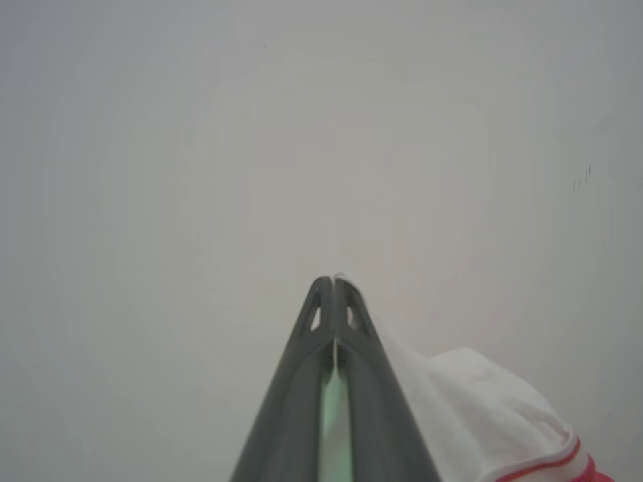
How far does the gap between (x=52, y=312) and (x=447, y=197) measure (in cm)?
34.8

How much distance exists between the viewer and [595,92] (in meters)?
0.290

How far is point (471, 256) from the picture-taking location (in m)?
0.305

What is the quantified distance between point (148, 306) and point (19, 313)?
9.9 cm

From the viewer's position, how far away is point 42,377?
0.262m

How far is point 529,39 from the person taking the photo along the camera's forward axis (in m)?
0.292

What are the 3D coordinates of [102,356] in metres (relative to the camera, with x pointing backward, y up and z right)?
(-0.268, -0.095, -0.180)

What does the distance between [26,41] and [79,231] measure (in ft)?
0.492

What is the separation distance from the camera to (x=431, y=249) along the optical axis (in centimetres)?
30.2

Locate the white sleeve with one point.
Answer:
[485, 408]

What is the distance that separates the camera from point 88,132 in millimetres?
240

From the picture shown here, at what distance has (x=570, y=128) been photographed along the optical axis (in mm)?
296

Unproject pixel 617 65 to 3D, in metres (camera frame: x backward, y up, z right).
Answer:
(-0.289, 0.167, 0.278)

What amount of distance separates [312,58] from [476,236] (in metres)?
0.212

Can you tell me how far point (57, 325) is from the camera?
0.864 ft
